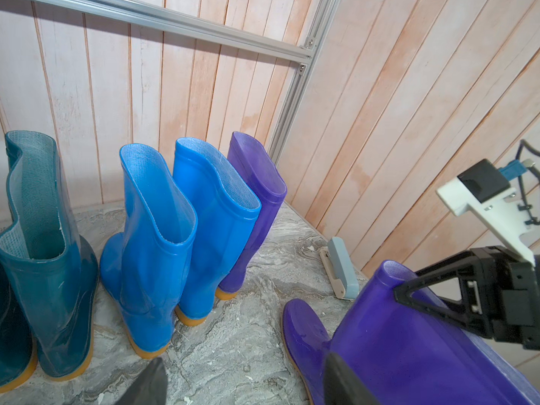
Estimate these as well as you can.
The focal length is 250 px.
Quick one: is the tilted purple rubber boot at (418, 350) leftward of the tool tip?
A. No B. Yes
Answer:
A.
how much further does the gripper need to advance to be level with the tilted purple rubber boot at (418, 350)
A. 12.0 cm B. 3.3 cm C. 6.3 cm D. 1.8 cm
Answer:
A.
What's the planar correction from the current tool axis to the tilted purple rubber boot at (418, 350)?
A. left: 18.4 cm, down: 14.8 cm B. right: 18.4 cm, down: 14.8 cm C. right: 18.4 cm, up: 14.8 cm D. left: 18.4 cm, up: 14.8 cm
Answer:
B.
